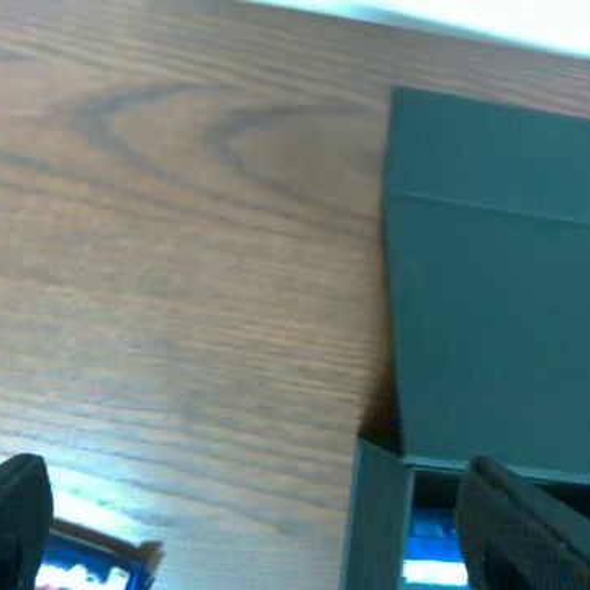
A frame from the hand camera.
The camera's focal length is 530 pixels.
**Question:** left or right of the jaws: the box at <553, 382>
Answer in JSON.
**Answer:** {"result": "right"}

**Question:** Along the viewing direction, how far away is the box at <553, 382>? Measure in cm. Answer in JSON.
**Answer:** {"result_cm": 29.8}

